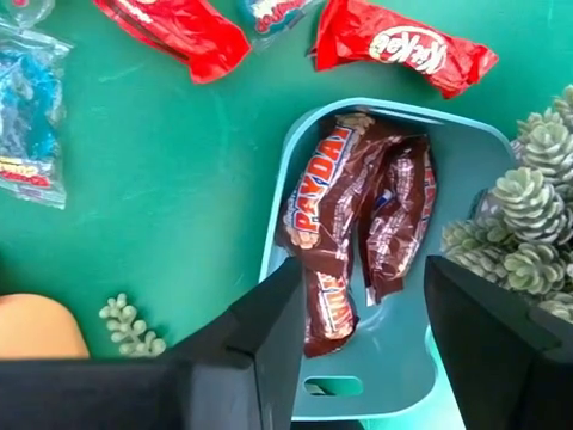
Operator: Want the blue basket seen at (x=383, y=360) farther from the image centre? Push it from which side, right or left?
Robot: Left.
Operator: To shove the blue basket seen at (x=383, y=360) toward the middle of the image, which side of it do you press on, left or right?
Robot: Right.
